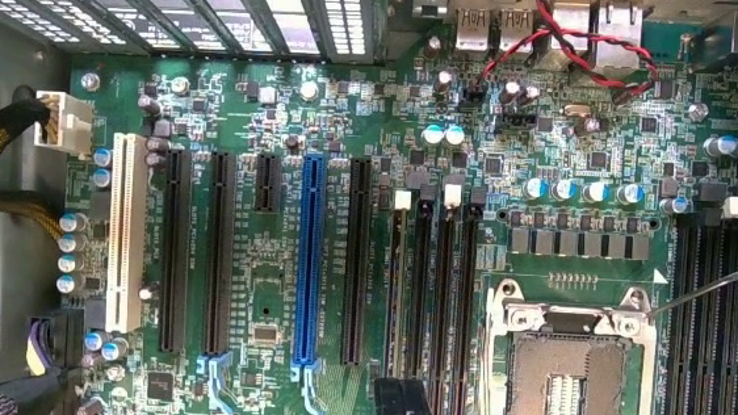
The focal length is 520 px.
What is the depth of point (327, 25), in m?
0.19
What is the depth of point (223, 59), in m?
0.23
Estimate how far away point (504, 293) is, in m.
0.23
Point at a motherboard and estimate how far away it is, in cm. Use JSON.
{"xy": [298, 233], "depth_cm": 23.2}
